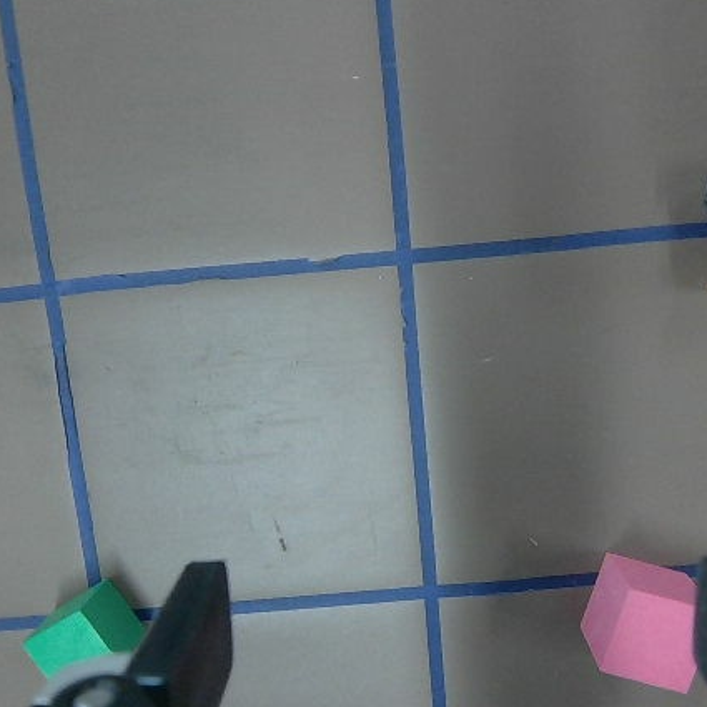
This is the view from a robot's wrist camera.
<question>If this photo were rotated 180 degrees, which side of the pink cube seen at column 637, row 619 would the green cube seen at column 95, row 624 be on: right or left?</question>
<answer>Right.</answer>
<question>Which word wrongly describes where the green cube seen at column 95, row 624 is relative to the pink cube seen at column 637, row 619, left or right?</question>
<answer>Right.</answer>
